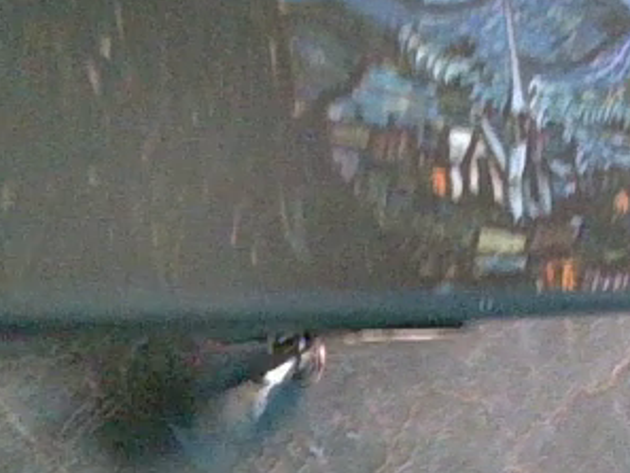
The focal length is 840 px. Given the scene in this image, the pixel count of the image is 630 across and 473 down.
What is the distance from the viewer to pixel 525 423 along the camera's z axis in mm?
204

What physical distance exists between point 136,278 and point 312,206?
0.019 meters

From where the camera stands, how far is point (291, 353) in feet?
0.545

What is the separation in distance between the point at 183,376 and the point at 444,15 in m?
0.085

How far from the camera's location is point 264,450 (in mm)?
159

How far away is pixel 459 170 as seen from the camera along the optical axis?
0.301 ft

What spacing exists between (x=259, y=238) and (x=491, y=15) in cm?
4.4

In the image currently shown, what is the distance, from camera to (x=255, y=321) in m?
0.076

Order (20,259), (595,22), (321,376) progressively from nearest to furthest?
1. (20,259)
2. (595,22)
3. (321,376)

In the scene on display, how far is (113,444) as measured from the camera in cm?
14.2

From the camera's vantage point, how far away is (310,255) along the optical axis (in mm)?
78

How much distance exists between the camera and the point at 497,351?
20.1 centimetres

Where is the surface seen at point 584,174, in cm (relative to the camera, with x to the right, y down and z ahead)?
(3.5, -0.8, 10.7)

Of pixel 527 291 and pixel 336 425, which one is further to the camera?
pixel 336 425

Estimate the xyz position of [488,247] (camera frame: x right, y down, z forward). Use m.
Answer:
(0.020, 0.001, 0.093)

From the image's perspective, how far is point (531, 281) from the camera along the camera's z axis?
0.318 feet

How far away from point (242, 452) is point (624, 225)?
8.3cm

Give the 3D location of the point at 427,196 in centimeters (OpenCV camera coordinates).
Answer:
(1.2, -0.4, 8.8)

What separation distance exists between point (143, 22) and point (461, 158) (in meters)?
0.039

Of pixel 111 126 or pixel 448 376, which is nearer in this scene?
pixel 111 126

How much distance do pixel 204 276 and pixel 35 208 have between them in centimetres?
1.5

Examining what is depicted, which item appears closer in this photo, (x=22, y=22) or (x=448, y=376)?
(x=22, y=22)

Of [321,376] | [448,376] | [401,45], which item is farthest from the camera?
[448,376]
